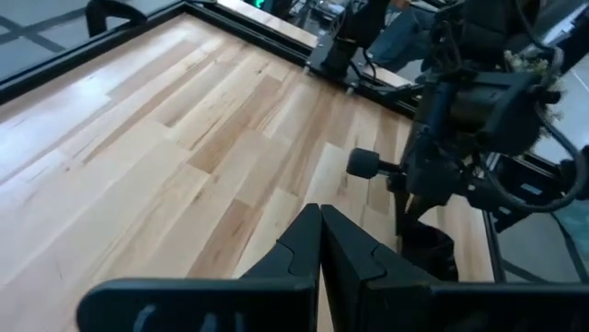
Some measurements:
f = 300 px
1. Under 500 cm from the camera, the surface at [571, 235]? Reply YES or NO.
YES
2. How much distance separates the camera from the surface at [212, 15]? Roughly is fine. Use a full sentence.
The distance from the camera to the surface at [212, 15] is 68 cm.
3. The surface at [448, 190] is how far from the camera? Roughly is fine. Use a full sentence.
The surface at [448, 190] has a depth from the camera of 34 cm.
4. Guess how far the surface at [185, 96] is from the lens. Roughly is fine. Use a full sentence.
The depth at the surface at [185, 96] is 50 cm.
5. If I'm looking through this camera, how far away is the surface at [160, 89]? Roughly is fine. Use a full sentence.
Seen from the camera, the surface at [160, 89] lies at a depth of 49 cm.
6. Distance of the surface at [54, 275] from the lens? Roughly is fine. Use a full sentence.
The z-distance from the camera to the surface at [54, 275] is 28 cm.
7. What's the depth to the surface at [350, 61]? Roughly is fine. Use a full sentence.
In camera coordinates, the surface at [350, 61] has a depth of 66 cm.
